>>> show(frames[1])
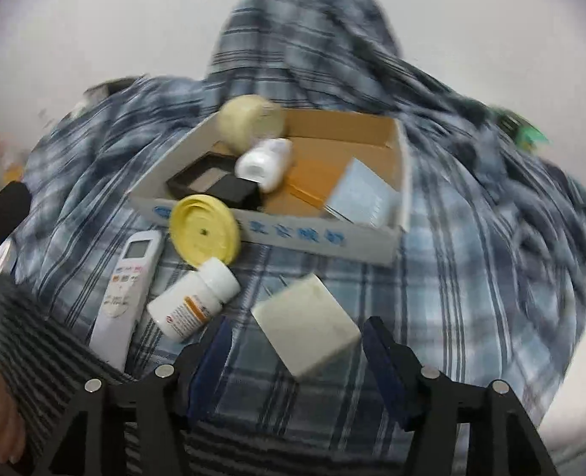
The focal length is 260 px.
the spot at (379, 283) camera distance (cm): 17.4
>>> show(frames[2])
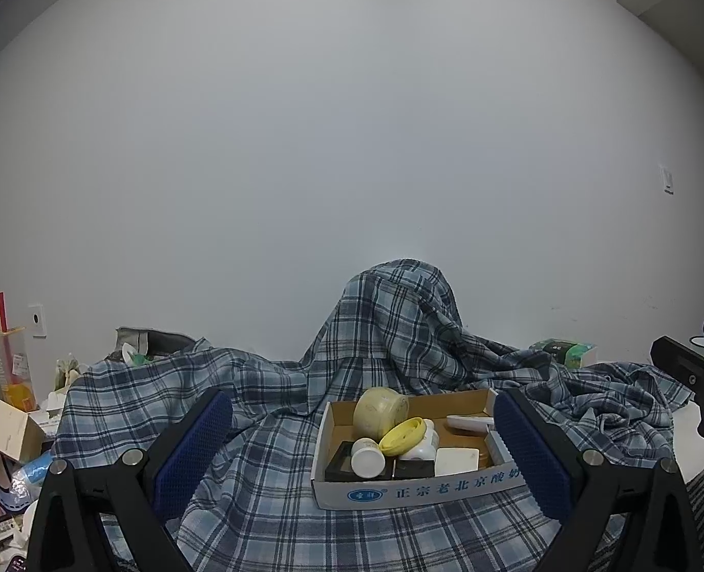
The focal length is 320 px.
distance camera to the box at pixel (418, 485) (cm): 23.6
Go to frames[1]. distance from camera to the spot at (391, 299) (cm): 16.6
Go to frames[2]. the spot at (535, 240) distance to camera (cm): 63.7
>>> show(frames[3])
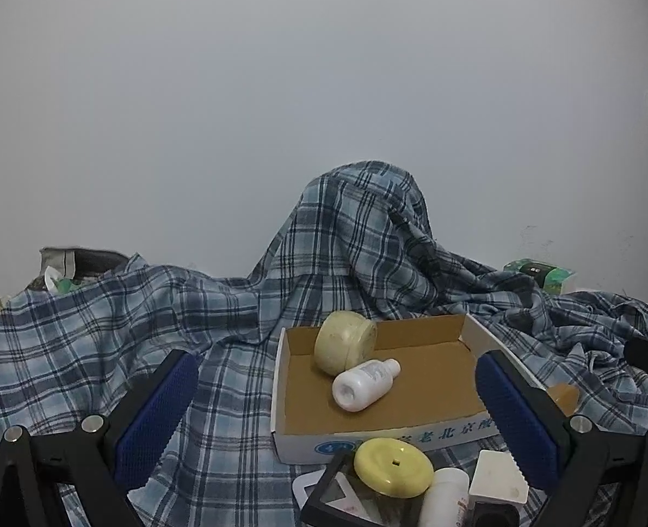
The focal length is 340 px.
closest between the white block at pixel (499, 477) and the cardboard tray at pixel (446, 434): white block
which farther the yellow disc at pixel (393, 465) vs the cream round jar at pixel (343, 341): cream round jar
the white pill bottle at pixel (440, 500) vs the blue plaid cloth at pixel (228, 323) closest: white pill bottle
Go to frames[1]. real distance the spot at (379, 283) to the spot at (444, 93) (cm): 28.2
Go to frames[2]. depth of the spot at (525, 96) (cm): 60.8
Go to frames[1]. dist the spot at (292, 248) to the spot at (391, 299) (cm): 8.1
